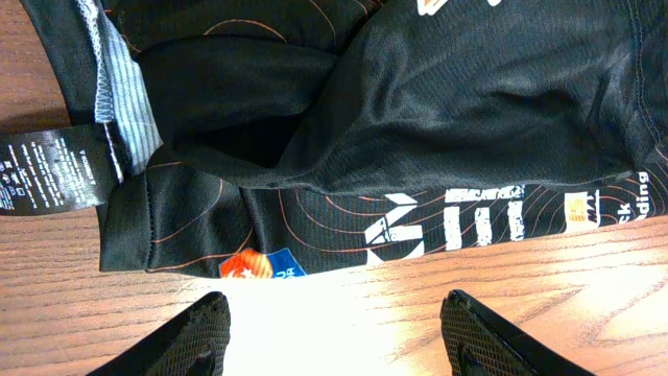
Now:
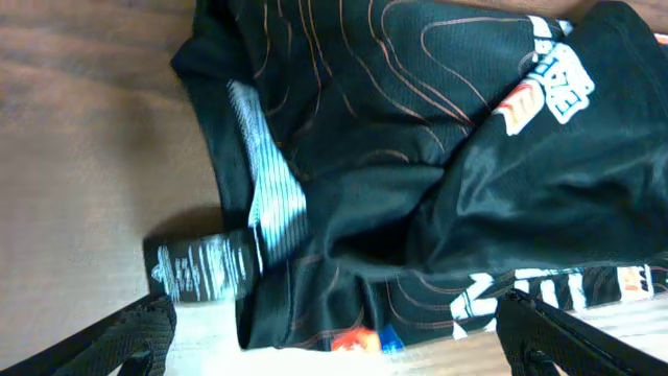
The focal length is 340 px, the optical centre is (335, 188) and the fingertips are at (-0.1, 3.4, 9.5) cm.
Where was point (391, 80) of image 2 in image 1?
out of view
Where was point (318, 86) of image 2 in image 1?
out of view
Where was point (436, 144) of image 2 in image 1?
[324, 21]
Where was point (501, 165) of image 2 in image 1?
[418, 58]
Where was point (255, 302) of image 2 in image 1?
[109, 214]
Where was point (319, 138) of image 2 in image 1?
[158, 1]
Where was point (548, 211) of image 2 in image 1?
[480, 123]
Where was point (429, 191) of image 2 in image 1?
[321, 84]
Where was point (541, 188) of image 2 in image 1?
[471, 94]
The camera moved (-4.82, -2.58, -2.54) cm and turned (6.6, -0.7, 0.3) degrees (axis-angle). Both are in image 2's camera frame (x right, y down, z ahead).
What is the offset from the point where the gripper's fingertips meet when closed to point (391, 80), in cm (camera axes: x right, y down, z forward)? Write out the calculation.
In image 1: out of view, so can't triangulate
Depth by eye ≈ 14.9 cm
Right of the camera = (x - centre x) * depth / focal length = (391 - 335) * 14.9 / 340 = 2.5 cm
Down from the camera = (y - centre y) * depth / focal length = (80 - 188) * 14.9 / 340 = -4.7 cm
From the fingertips = (right, down, depth) - fingertips = (2.5, -4.7, 14.9) - (-0.1, 3.4, 9.5) = (2.6, -8.1, 5.4) cm
Would the fingertips close on that exact spot? no
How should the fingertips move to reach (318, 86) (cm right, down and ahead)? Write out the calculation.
In image 1: out of view, so can't triangulate
Depth by eye ≈ 14.3 cm
Right of the camera = (x - centre x) * depth / focal length = (318 - 335) * 14.3 / 340 = -0.7 cm
Down from the camera = (y - centre y) * depth / focal length = (86 - 188) * 14.3 / 340 = -4.3 cm
From the fingertips = (right, down, depth) - fingertips = (-0.7, -4.3, 14.3) - (-0.1, 3.4, 9.5) = (-0.6, -7.7, 4.8) cm
Would the fingertips close on that exact spot? no
